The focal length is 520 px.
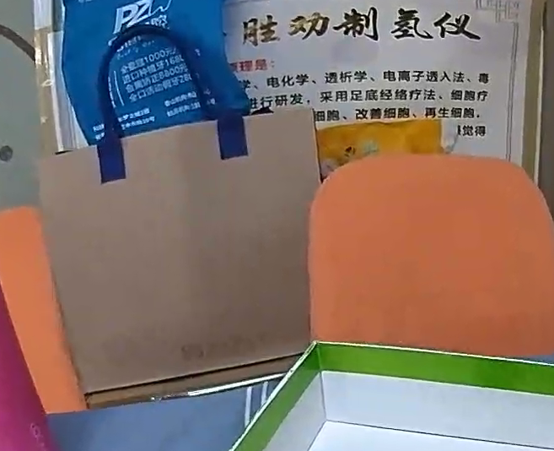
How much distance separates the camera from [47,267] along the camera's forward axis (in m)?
0.775

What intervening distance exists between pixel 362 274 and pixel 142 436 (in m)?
0.370

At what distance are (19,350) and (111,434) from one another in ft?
0.402

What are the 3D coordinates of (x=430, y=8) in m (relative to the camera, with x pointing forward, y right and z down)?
(0.903, 0.257, -0.429)

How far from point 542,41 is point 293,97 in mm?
496

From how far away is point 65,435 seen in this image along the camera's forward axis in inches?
15.93

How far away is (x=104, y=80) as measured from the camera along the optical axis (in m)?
0.782

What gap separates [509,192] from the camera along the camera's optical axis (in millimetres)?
685

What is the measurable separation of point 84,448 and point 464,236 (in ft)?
1.741

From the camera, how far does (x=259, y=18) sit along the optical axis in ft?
3.062

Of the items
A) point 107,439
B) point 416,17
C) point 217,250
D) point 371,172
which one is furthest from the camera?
point 416,17

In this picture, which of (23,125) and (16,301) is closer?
(16,301)

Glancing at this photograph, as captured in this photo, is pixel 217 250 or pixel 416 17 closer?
pixel 217 250

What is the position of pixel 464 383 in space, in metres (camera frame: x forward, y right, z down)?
(0.317, 0.124, 0.102)

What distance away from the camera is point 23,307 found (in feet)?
2.596

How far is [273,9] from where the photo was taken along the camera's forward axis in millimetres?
927

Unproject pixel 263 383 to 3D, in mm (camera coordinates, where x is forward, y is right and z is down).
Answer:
(429, -13, 133)

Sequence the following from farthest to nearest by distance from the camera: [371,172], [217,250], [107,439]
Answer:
1. [217,250]
2. [371,172]
3. [107,439]

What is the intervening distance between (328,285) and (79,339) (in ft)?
1.339

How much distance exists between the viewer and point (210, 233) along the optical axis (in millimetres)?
765

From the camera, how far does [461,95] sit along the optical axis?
0.955 m

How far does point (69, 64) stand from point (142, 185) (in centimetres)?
28.8
